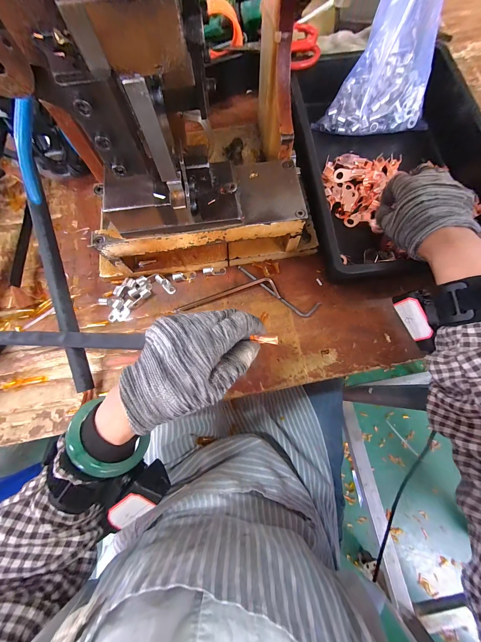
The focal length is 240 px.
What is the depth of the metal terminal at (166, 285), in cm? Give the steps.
Edges: (156, 274), (174, 294)
Real span ≈ 3.7 cm
Span in pixels = √((174 - 156)² + (294 - 274)²) = 27 px
Distance = focal length · real span / span in pixels = 240 · 3.7 / 27 = 32.9 cm
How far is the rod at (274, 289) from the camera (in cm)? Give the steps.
Edges: (237, 269), (318, 309)
Real span ≈ 12.3 cm
Span in pixels = √((318 - 237)² + (309 - 269)²) = 90 px
Distance = focal length · real span / span in pixels = 240 · 12.3 / 90 = 32.8 cm
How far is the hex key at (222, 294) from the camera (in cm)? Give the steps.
Edges: (176, 310), (280, 296)
Real span ≈ 14.1 cm
Span in pixels = √((280 - 176)² + (310 - 296)²) = 105 px
Distance = focal length · real span / span in pixels = 240 · 14.1 / 105 = 32.2 cm
